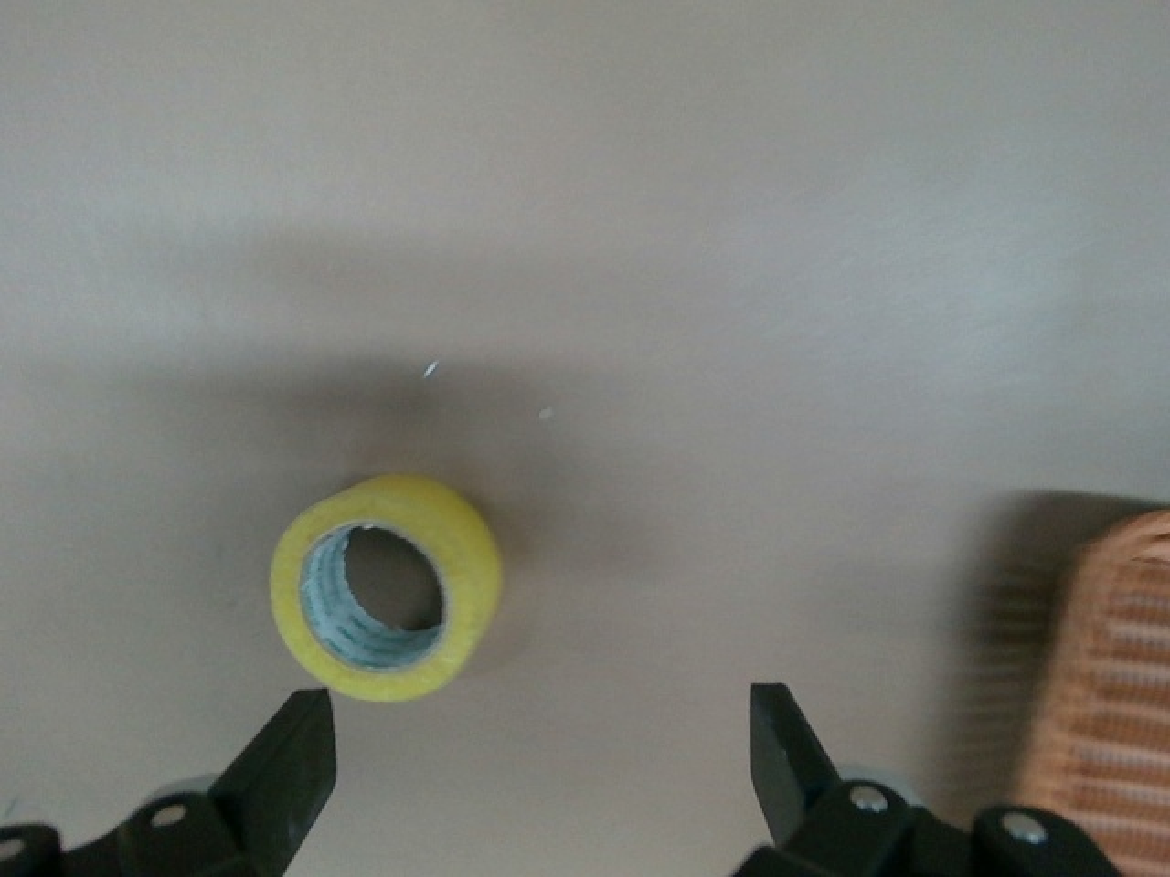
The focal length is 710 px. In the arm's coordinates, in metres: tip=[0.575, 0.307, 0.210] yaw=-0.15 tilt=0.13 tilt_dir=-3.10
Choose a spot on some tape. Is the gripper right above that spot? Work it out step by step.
Tape: at (368, 658)
Going straight down, the gripper lands at: (613, 501)
Error right in the picture ≈ -0.118 m
Error up in the picture ≈ -0.069 m
Picture right, in the arm's axes = (cos(yaw), sin(yaw)) = (cos(-0.15), sin(-0.15)) = (0.989, -0.149)
Picture up, in the arm's axes = (-sin(yaw), cos(yaw)) = (0.149, 0.989)
Move = error right * picture right + error up * picture up = -0.118 * (0.989, -0.149) + (-0.069) * (0.149, 0.989) = (-0.127, -0.051) m
Goal = tip + move = (0.575, 0.307) + (-0.127, -0.051) = (0.448, 0.256) m
Distance to move = sqrt((-0.127)^2 + (-0.051)^2) = 0.137 m
Lined up (within 0.02 m)? 0.137 >= 0.02, so no
